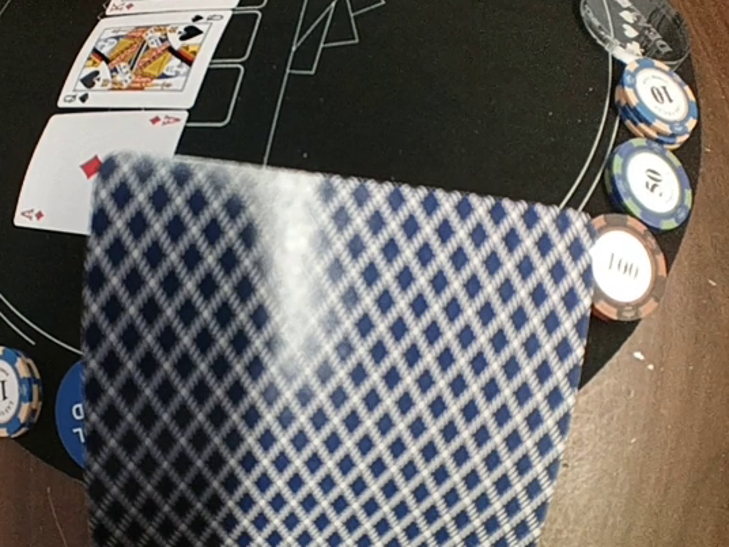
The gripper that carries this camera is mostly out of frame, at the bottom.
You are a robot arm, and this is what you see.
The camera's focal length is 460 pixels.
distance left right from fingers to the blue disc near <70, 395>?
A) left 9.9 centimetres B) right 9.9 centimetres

A)

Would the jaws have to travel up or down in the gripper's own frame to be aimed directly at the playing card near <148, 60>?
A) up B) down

A)

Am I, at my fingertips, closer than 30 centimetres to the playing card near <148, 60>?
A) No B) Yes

B)

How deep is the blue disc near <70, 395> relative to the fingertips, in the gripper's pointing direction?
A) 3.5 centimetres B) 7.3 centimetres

B)

